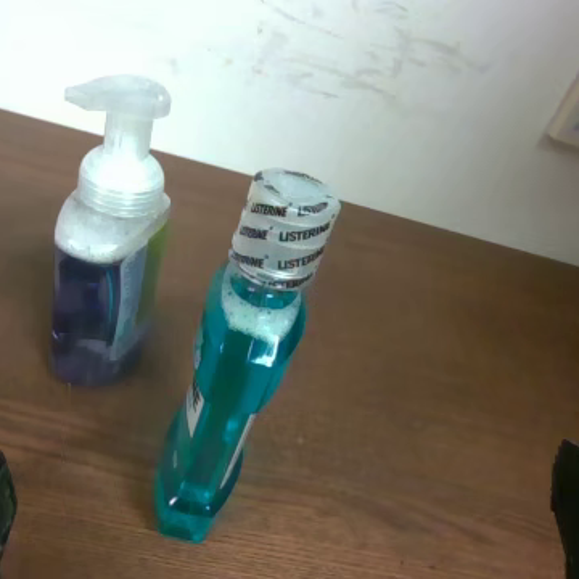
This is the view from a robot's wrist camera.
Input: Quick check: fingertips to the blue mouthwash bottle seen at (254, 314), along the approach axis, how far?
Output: Approx. 9.3 cm
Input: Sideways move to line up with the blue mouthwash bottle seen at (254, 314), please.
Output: Left 0.3 cm
